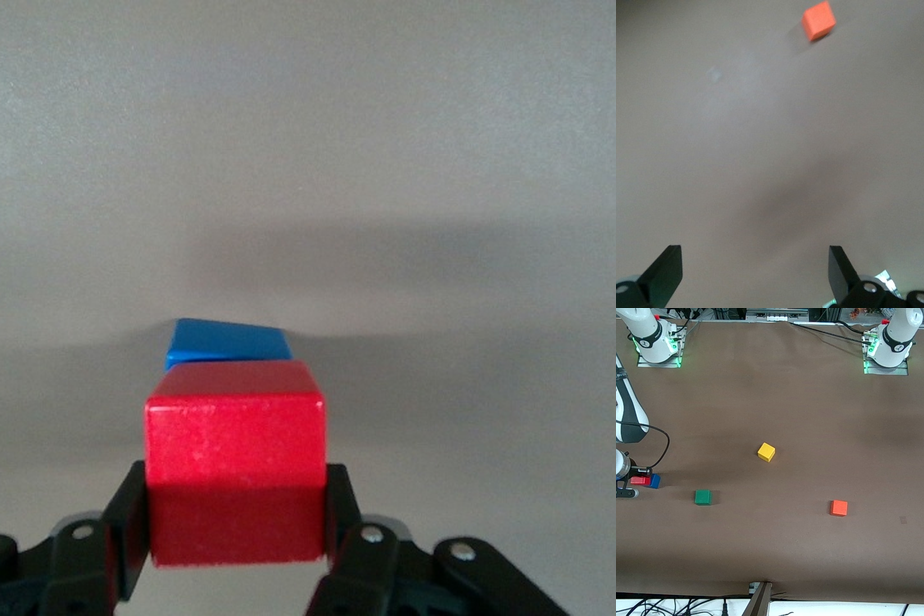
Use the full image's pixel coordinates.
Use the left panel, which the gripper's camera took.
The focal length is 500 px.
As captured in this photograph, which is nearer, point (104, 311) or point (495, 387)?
point (104, 311)

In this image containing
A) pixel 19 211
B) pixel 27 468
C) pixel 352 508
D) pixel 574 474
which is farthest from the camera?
pixel 574 474

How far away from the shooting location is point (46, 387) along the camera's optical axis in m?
0.23

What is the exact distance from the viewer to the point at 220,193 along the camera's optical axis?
0.718 ft

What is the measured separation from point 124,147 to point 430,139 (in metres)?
0.14

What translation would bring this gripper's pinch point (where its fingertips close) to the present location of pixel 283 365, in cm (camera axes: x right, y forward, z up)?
(1.2, 2.0, 3.9)

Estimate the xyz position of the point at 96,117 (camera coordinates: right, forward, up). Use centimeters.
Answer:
(-8.9, 20.4, 8.1)

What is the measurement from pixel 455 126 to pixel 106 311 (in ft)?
0.59

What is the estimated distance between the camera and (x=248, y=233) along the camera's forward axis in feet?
0.74

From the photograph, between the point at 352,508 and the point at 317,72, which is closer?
the point at 352,508

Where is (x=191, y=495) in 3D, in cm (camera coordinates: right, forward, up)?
(-3.3, 13.7, -5.3)

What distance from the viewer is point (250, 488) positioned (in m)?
0.14

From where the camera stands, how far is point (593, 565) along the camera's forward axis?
303 mm

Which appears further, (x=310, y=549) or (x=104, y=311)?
(x=104, y=311)

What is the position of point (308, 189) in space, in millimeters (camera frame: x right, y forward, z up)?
(0, 224, 53)

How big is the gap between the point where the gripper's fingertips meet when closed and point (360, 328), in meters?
0.11

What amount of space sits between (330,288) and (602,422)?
0.17m

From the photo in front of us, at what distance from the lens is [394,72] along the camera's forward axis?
0.22m

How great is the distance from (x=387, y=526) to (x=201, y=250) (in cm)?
14.8

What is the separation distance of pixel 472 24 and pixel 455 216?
0.08m

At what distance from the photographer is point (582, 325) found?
26.1 centimetres

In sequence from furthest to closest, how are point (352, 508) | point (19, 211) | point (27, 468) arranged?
1. point (27, 468)
2. point (19, 211)
3. point (352, 508)

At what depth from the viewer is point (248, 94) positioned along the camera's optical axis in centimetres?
21.0

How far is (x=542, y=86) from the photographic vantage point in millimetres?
228

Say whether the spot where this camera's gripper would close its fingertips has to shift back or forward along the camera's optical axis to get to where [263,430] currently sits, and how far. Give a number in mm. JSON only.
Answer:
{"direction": "back", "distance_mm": 24}

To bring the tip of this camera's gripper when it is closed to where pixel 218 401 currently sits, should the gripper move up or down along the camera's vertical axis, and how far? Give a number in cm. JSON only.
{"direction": "up", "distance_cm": 3.4}

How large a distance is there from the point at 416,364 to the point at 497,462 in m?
0.08
